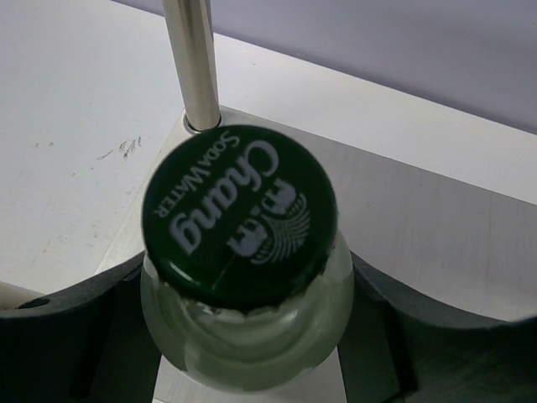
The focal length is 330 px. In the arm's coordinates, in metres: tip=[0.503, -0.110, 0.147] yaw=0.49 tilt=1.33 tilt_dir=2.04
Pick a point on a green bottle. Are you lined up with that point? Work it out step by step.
Green bottle: pixel (248, 280)
Going straight down, the gripper lands at: (254, 242)
Offset right in the image: about -0.006 m
Offset up in the image: about -0.033 m
Image right, in the arm's axes = (cos(yaw), sin(yaw)) = (cos(0.49), sin(0.49)) = (0.882, 0.471)
Image up, in the arm's axes = (-sin(yaw), cos(yaw)) = (-0.471, 0.882)
Move = offset right * image right + offset up * image up = -0.006 * (0.882, 0.471) + (-0.033) * (-0.471, 0.882) = (0.010, -0.032) m
Target = tip + move = (0.503, -0.110) + (0.010, -0.032) = (0.513, -0.142) m
Distance to move = sqrt(0.010^2 + (-0.032)^2) = 0.034 m
Lined up (within 0.02 m)? 0.034 >= 0.02, so no
